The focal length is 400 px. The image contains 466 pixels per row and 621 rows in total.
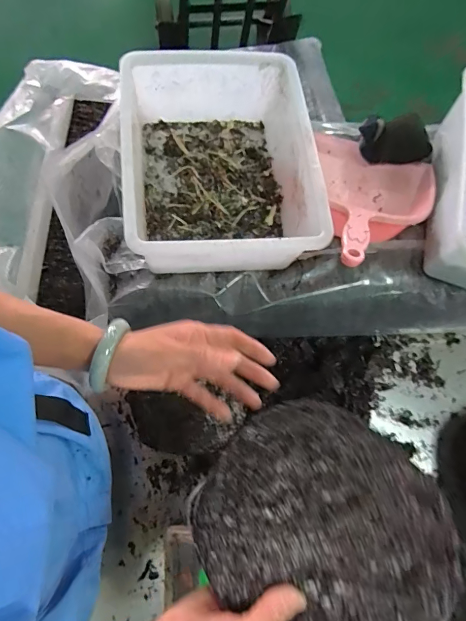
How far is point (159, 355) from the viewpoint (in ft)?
1.132

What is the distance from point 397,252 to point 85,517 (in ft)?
2.013

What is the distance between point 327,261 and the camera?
673 mm

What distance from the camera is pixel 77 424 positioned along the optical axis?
466 millimetres

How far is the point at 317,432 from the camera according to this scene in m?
0.372

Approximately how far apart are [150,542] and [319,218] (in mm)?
590

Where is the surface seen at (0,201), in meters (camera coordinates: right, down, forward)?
(-0.527, -0.246, 0.871)

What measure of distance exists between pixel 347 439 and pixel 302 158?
442mm

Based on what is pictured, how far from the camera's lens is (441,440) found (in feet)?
2.525

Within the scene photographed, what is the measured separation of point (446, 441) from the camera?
76.2 centimetres

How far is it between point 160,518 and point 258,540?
39.4 centimetres

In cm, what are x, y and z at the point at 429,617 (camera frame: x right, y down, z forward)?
(14.2, 22.4, 28.9)

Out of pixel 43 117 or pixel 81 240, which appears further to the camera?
pixel 43 117

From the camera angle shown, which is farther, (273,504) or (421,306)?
(421,306)

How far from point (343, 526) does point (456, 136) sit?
63.0cm

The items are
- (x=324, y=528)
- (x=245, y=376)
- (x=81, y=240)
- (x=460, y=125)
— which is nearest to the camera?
(x=324, y=528)

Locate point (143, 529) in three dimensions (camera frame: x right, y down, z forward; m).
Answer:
(-0.156, 0.382, 0.648)

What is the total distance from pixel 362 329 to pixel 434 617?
486 mm

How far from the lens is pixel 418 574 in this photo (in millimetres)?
307

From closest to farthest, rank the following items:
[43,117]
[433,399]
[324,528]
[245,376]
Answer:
1. [324,528]
2. [245,376]
3. [433,399]
4. [43,117]

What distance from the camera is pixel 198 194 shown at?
67.4cm

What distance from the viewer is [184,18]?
158.2 centimetres

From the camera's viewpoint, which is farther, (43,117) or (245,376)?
(43,117)
